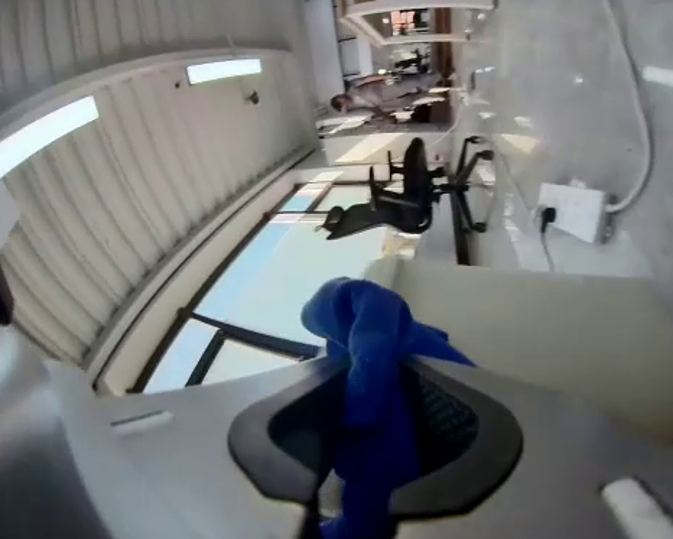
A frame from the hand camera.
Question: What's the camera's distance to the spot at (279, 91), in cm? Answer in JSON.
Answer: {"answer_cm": 306.0}

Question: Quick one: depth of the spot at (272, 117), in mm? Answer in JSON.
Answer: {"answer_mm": 3096}

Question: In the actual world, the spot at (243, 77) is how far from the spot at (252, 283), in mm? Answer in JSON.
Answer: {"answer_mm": 2810}

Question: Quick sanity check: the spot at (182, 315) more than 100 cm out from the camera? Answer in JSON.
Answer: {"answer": true}

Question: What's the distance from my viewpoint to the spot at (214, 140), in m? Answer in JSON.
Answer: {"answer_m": 2.333}

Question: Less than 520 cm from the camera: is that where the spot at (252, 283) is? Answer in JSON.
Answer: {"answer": true}

